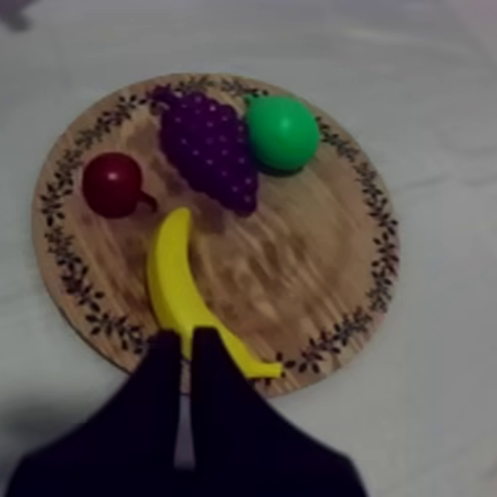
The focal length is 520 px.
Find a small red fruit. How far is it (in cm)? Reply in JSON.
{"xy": [110, 184], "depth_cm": 37.5}
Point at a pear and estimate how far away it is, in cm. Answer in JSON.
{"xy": [283, 134], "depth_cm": 40.6}
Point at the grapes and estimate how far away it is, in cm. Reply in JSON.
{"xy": [210, 147], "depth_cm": 39.3}
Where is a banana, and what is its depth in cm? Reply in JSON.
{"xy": [175, 284], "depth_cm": 34.5}
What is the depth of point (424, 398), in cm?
37.3
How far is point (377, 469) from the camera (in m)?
0.345
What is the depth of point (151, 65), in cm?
47.9
